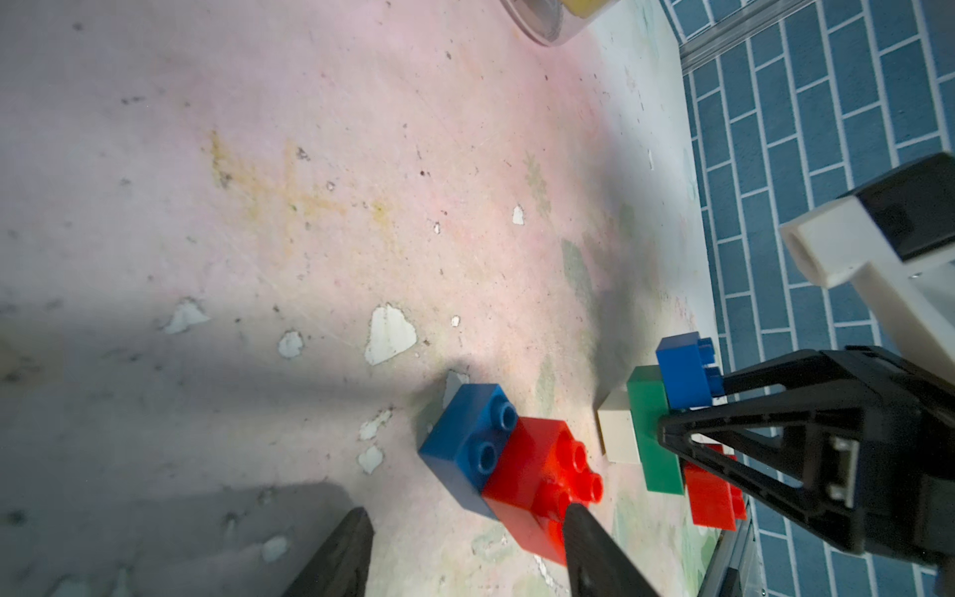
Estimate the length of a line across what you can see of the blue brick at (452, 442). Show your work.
Physical size: about 2.5 cm
Edges: (427, 437), (500, 453)
Apparent size = sqrt((500 - 427)^2 + (453 - 437)^2) = 75 px
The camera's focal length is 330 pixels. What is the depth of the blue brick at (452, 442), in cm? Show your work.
Distance from the camera = focal length * physical size / apparent size = 330 * 2.5 / 75 = 11.0 cm
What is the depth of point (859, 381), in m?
0.147
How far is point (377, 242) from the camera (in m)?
0.111
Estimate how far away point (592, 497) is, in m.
0.116
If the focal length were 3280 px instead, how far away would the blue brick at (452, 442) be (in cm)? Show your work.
Distance from the camera = focal length * physical size / apparent size = 3280 * 2.5 / 75 = 109.3 cm
